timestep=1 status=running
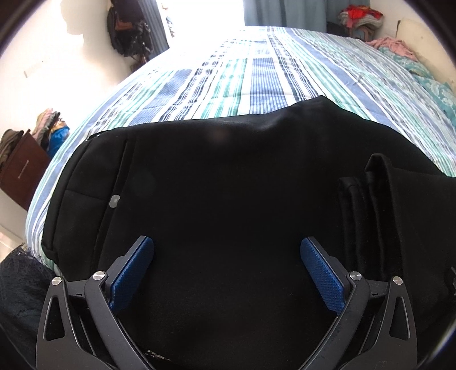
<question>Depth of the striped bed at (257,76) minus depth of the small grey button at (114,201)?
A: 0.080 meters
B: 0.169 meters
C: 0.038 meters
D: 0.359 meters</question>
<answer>B</answer>
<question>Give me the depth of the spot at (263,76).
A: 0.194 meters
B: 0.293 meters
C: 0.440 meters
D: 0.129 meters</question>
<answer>B</answer>
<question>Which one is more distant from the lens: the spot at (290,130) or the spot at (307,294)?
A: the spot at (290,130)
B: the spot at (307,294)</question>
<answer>A</answer>
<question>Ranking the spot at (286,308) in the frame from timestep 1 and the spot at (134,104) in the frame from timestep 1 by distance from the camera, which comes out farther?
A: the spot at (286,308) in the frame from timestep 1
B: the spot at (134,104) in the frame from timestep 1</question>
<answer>B</answer>
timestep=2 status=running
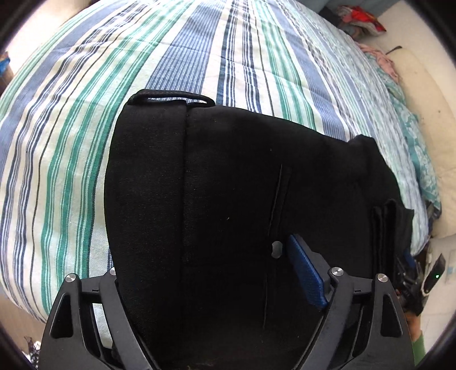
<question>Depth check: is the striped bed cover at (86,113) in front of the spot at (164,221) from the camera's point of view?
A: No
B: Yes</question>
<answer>A</answer>
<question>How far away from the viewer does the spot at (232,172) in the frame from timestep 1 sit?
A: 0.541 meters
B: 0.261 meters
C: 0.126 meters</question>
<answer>C</answer>
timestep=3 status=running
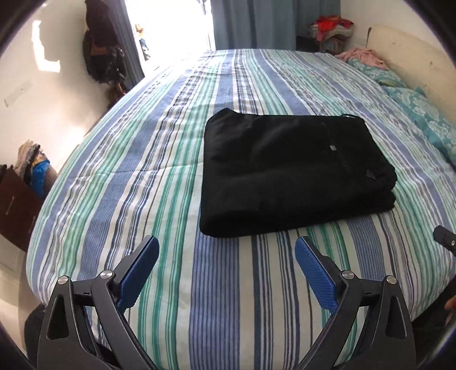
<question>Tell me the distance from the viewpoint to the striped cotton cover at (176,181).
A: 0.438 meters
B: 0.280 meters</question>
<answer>B</answer>
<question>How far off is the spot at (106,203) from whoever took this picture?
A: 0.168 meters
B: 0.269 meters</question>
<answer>B</answer>
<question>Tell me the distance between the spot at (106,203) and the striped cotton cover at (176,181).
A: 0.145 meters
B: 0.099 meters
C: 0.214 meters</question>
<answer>A</answer>
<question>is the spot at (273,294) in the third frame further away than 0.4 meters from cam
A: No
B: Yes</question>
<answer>A</answer>
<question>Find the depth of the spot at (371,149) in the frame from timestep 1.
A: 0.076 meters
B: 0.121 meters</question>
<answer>B</answer>
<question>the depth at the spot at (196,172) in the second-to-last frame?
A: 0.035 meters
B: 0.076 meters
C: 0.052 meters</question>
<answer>B</answer>
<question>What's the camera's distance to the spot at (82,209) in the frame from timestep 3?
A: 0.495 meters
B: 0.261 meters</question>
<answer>B</answer>
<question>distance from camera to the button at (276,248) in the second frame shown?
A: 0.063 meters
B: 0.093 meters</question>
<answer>B</answer>
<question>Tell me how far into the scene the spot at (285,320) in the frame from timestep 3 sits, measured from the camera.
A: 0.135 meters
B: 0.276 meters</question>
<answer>A</answer>
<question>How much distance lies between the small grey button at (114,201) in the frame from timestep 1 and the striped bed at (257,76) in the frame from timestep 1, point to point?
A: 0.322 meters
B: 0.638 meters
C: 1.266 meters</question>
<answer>A</answer>
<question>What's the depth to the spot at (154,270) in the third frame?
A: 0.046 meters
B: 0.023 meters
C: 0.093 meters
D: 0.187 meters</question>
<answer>D</answer>
